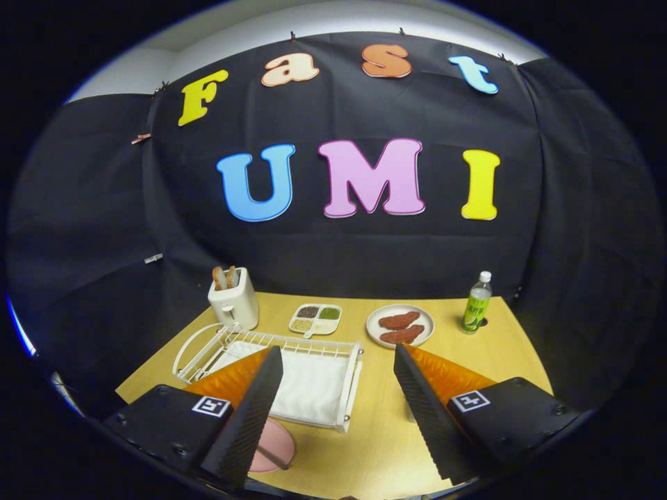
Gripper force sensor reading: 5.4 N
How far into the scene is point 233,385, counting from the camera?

around 8.6 cm

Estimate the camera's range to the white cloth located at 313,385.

around 42.0 cm

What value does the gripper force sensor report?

The gripper force sensor reports 5.4 N.

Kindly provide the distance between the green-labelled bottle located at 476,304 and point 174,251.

around 119.4 cm

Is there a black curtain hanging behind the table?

Yes, there is.

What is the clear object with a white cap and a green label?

A bottle

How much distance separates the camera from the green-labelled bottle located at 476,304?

around 50.3 cm

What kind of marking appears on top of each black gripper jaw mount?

Each mount bears a square black-and-white fiducial marker.

